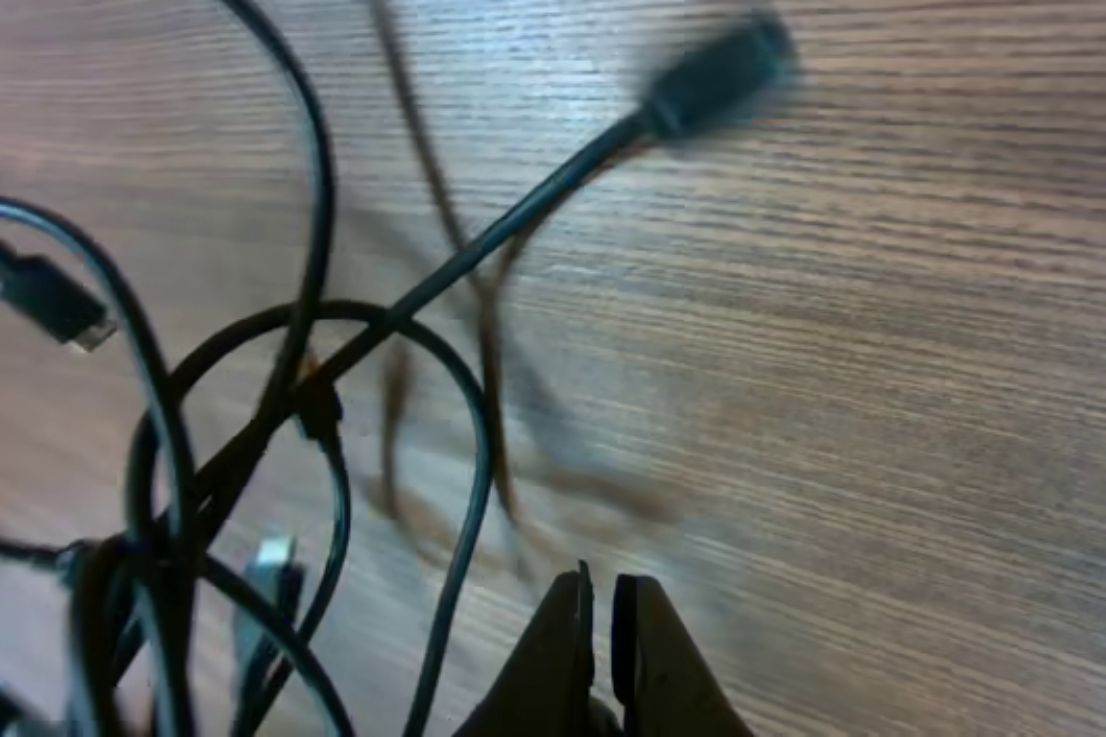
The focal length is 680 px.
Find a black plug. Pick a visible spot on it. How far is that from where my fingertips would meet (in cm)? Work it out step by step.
Where the fingertips would meet: pixel (609, 608), depth ≈ 9.5 cm
Black plug: pixel (712, 88), depth ≈ 14.7 cm
Forward = object depth - fingertip depth = 14.7 - 9.5 = 5.2 cm
Right of the fingertips ≈ 2.2 cm
Down from the fingertips ≈ -9.4 cm
Total distance = √(forward² + right² + down²) = √(5.2² + 2.2² + (-9.4)²) = 11.0 cm
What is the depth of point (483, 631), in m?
0.24
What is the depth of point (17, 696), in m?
0.51
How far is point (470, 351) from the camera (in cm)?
20.1
